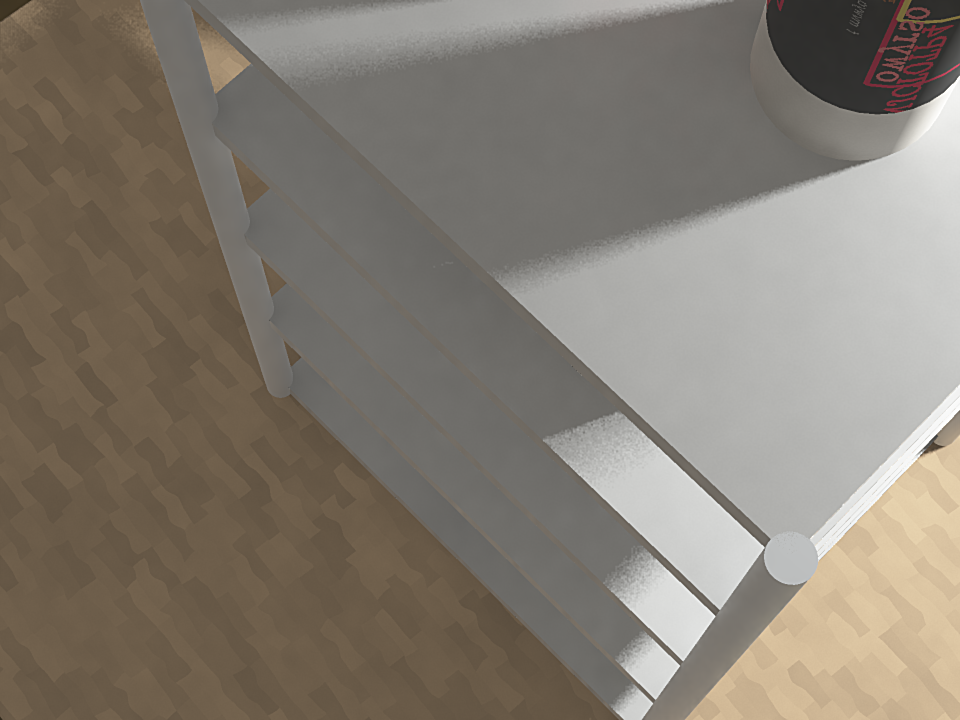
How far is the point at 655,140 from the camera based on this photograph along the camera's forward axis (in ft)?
2.310

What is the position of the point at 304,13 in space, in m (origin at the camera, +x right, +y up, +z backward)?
(-0.068, 0.134, -0.719)

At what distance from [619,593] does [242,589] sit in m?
0.364

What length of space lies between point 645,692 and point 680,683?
0.469ft

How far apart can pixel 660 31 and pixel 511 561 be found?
17.05 inches

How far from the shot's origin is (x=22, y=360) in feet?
4.123

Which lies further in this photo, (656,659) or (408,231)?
(656,659)

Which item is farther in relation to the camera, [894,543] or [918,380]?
[894,543]

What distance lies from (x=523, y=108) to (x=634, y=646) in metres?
0.434

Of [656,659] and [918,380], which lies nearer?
[918,380]

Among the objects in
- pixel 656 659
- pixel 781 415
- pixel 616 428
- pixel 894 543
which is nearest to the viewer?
pixel 781 415

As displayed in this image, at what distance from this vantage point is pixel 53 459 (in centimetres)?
123.5

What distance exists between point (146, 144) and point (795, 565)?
77.2cm

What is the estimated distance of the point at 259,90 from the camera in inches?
33.79

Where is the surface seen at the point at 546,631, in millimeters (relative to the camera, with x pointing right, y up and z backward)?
(42, -173, -1189)

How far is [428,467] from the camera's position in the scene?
1.082m

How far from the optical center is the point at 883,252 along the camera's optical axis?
691 mm

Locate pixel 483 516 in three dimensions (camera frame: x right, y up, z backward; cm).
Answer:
(0.2, -9.0, -107.4)

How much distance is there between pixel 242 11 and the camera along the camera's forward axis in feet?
2.360

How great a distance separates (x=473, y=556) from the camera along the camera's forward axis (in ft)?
3.949

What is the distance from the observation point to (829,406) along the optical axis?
67.2 centimetres

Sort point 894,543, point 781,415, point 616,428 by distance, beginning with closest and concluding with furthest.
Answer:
point 781,415 → point 616,428 → point 894,543
